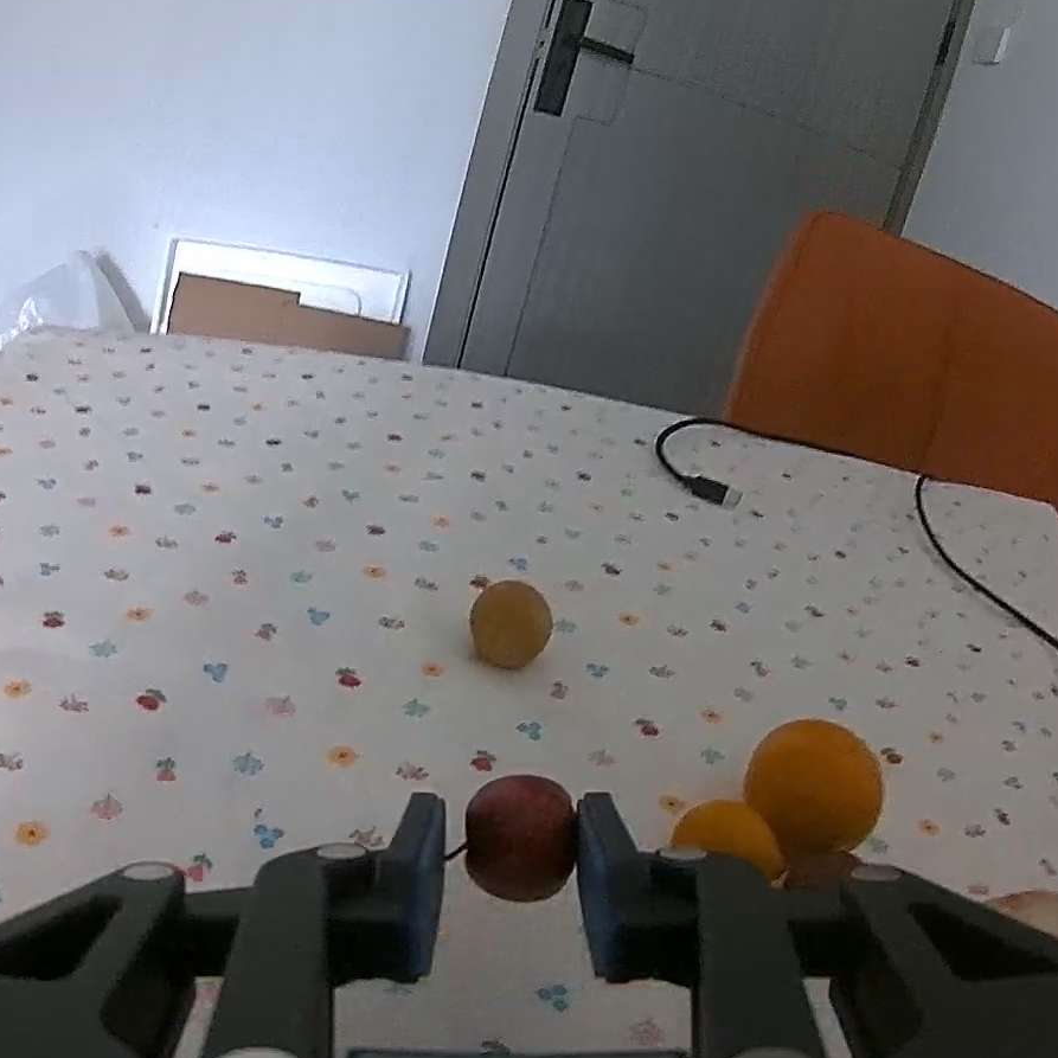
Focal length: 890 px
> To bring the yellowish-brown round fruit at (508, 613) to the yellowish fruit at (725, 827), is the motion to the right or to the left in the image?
Right.
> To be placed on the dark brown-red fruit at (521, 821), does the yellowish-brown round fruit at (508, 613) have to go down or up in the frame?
Down.
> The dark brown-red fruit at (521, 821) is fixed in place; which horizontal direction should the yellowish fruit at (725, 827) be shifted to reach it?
Left.
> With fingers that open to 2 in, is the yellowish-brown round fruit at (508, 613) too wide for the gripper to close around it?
No.
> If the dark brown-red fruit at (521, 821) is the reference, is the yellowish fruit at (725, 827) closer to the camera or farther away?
Farther.
